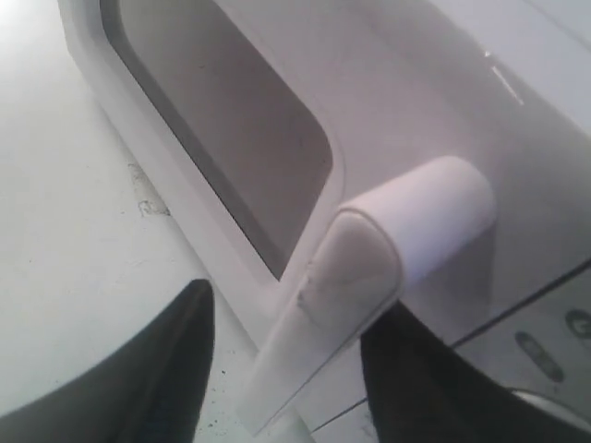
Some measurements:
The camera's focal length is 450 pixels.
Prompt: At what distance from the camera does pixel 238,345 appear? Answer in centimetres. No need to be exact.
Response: That's 30 cm.

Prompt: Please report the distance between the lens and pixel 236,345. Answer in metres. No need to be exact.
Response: 0.30 m, roughly.

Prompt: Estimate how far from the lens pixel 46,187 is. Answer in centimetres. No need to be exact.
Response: Its depth is about 34 cm.

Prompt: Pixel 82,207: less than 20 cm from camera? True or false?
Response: false

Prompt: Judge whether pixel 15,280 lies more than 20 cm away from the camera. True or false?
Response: true

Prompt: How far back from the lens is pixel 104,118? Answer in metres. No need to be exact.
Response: I'd estimate 0.39 m.

